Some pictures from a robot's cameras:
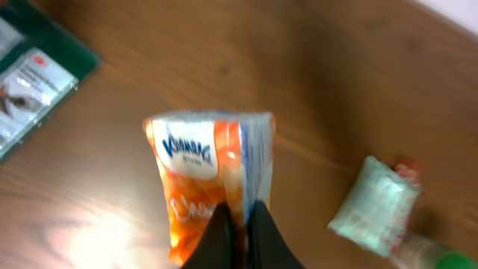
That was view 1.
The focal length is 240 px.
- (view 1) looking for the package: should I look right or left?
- Right
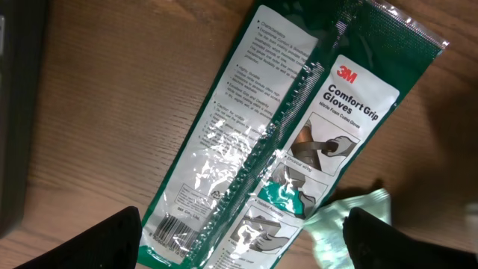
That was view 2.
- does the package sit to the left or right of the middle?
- Right
